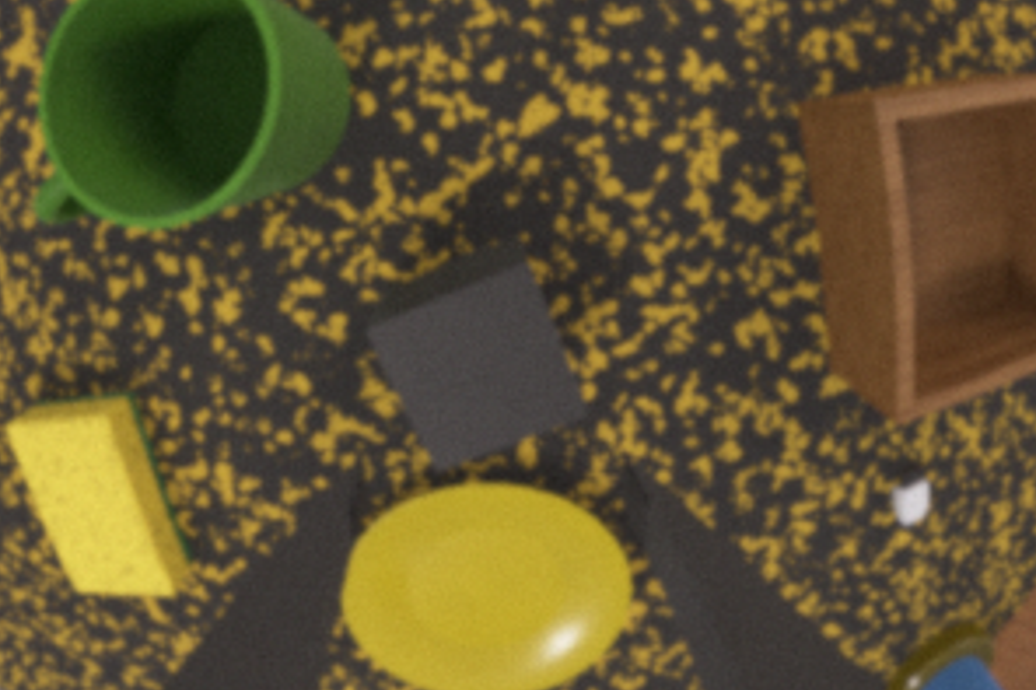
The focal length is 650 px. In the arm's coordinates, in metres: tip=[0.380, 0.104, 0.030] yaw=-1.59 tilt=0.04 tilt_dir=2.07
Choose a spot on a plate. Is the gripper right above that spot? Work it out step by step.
Plate: pixel (488, 590)
Going straight down, the gripper lands at: (491, 379)
Error right in the image ≈ 0.004 m
Error up in the image ≈ -0.136 m
Image right, in the arm's axes = (cos(yaw), sin(yaw)) = (cos(-1.59), sin(-1.59)) = (-0.019, -1.000)
Image up, in the arm's axes = (-sin(yaw), cos(yaw)) = (1.000, -0.019)
Move = error right × image right + error up × image up = 0.004 × (-0.019, -1.000) + (-0.136) × (1.000, -0.019) = (-0.136, -0.001) m
Target = tip + move = (0.380, 0.104) + (-0.136, -0.001) = (0.244, 0.103) m
Length of the move = √((-0.136)² + (-0.001)²) = 0.136 m
Lined up (within 0.02 m)? 0.136 ≥ 0.02, so no
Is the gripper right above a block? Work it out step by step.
Block: pixel (474, 355)
Going straight down, the gripper lands at: (491, 379)
Error right in the image ≈ -0.006 m
Error up in the image ≈ 0.008 m
Image right, in the arm's axes = (cos(yaw), sin(yaw)) = (cos(-1.59), sin(-1.59)) = (-0.019, -1.000)
Image up, in the arm's axes = (-sin(yaw), cos(yaw)) = (1.000, -0.019)
Move = error right × image right + error up × image up = -0.006 × (-0.019, -1.000) + 0.008 × (1.000, -0.019) = (0.008, 0.006) m
Target = tip + move = (0.380, 0.104) + (0.008, 0.006) = (0.388, 0.110) m
Length of the move = √(0.008² + 0.006²) = 0.010 m
Lined up (within 0.02 m)? 0.010 < 0.02, so yes
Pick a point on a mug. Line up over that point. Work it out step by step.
Mug: pixel (183, 96)
Going straight down, the gripper lands at: (491, 379)
Error right in the image ≈ -0.127 m
Error up in the image ≈ 0.100 m
Image right, in the arm's axes = (cos(yaw), sin(yaw)) = (cos(-1.59), sin(-1.59)) = (-0.019, -1.000)
Image up, in the arm's axes = (-sin(yaw), cos(yaw)) = (1.000, -0.019)
Move = error right × image right + error up × image up = -0.127 × (-0.019, -1.000) + 0.100 × (1.000, -0.019) = (0.102, 0.125) m
Target = tip + move = (0.380, 0.104) + (0.102, 0.125) = (0.482, 0.229) m
Length of the move = √(0.102² + 0.125²) = 0.161 m
Lined up already (within 0.02 m)? 0.161 ≥ 0.02, so no
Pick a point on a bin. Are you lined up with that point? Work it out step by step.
Bin: pixel (967, 232)
Going straight down, the gripper lands at: (491, 379)
Error right in the image ≈ 0.235 m
Error up in the image ≈ 0.054 m
Image right, in the arm's axes = (cos(yaw), sin(yaw)) = (cos(-1.59), sin(-1.59)) = (-0.019, -1.000)
Image up, in the arm's axes = (-sin(yaw), cos(yaw)) = (1.000, -0.019)
Move = error right × image right + error up × image up = 0.235 × (-0.019, -1.000) + 0.054 × (1.000, -0.019) = (0.050, -0.236) m
Target = tip + move = (0.380, 0.104) + (0.050, -0.236) = (0.430, -0.132) m
Length of the move = √(0.050² + (-0.236)²) = 0.241 m
Lined up (within 0.02 m)? 0.241 ≥ 0.02, so no
